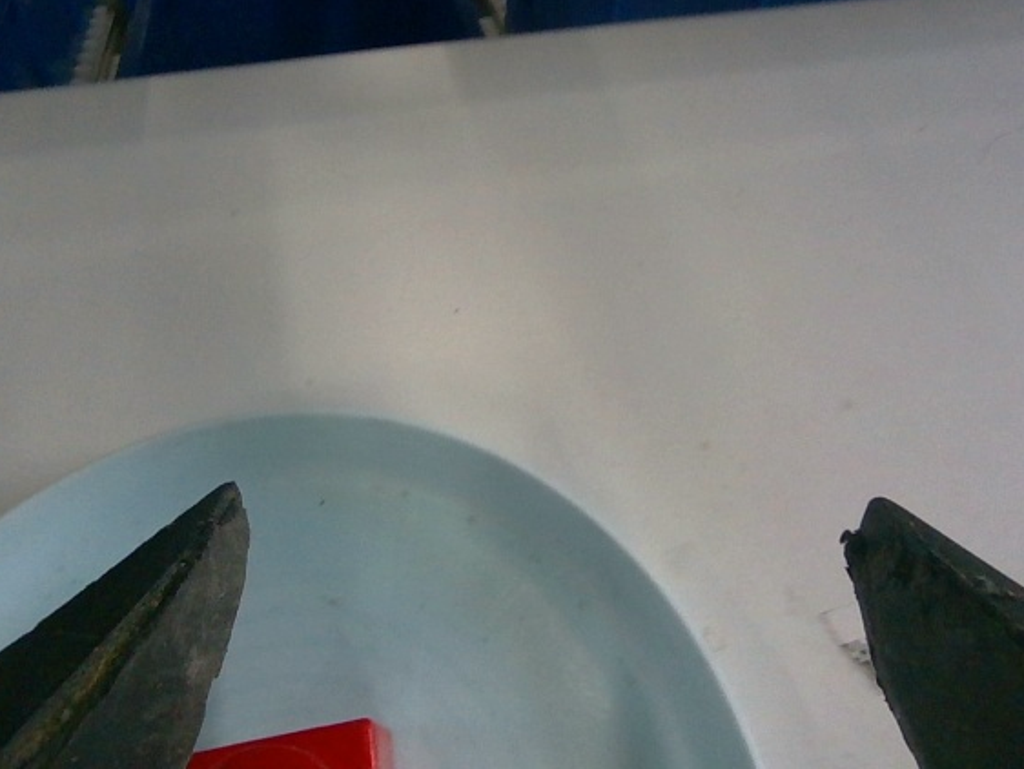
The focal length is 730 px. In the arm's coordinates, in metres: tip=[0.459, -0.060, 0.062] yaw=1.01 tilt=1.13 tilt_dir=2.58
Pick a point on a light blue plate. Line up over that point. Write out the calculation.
Light blue plate: at (434, 589)
Where the gripper would land: (525, 629)
Offset right in the image ~ -0.021 m
Offset up in the image ~ 0.008 m
Image right, in the arm's axes = (cos(yaw), sin(yaw)) = (cos(1.01), sin(1.01)) = (0.532, 0.847)
Image up, in the arm's axes = (-sin(yaw), cos(yaw)) = (-0.847, 0.532)
Move = offset right * image right + offset up * image up = -0.021 * (0.532, 0.847) + 0.008 * (-0.847, 0.532) = (-0.018, -0.014) m
New position = tip + move = (0.459, -0.060) + (-0.018, -0.014) = (0.441, -0.074) m
Length of the move = sqrt((-0.018)**2 + (-0.014)**2) = 0.023 m
Lined up before the move (within 0.02 m)? 0.023 >= 0.02, so no
